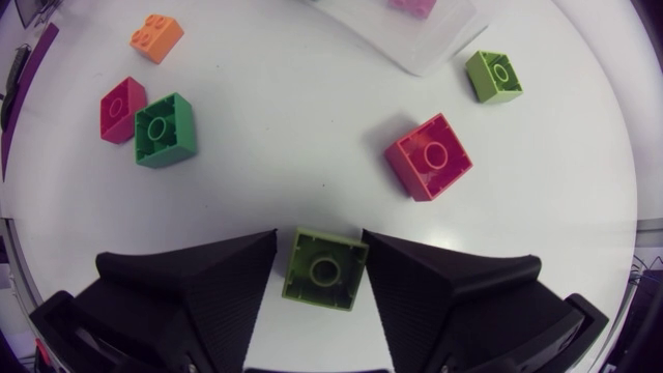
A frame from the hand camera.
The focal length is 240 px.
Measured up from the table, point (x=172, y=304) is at 7.3 cm.
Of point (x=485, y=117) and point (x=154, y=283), point (x=485, y=117) is lower.
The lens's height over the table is 12.0 cm.
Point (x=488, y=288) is 7.5 cm above the table.
